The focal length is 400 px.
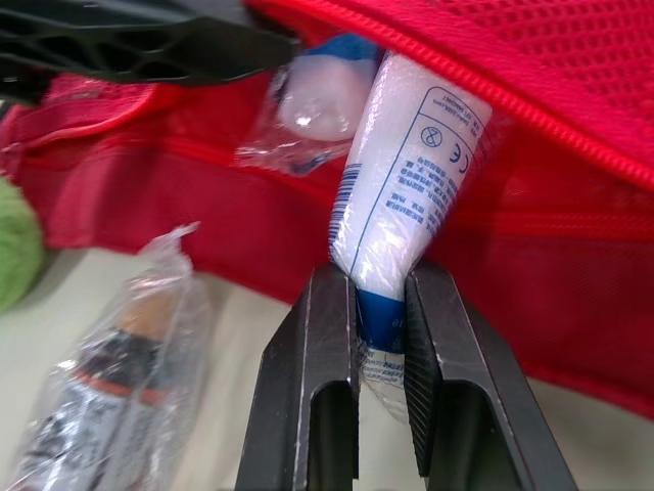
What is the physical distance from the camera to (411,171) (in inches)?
3.11

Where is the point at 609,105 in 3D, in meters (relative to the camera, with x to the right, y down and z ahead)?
(0.055, -0.027, 0.077)

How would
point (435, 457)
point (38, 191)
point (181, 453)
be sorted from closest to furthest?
point (435, 457) < point (181, 453) < point (38, 191)

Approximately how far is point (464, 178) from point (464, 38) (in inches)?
1.09

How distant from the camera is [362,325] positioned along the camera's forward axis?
3.11 inches

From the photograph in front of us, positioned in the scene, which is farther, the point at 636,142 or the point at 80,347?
the point at 80,347

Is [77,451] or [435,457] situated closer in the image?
[435,457]

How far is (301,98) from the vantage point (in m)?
0.116

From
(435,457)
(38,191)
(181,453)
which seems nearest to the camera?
(435,457)

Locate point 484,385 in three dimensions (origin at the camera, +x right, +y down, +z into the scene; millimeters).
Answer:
(23, 21, 58)

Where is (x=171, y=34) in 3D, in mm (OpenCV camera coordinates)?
(-35, -47, 89)

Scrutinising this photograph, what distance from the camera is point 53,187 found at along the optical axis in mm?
183

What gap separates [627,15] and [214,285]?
5.15 inches

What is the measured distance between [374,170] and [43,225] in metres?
0.166

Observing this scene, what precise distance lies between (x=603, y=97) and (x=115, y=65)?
111mm

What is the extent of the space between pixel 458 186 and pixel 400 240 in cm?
2.0

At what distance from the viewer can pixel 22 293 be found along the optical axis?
165 mm

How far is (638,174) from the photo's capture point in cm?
7.1

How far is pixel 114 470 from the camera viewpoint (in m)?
0.121

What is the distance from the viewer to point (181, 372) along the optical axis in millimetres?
126

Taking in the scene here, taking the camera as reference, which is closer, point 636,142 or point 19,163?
point 636,142

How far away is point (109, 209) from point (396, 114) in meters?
0.135

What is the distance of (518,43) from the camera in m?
0.077
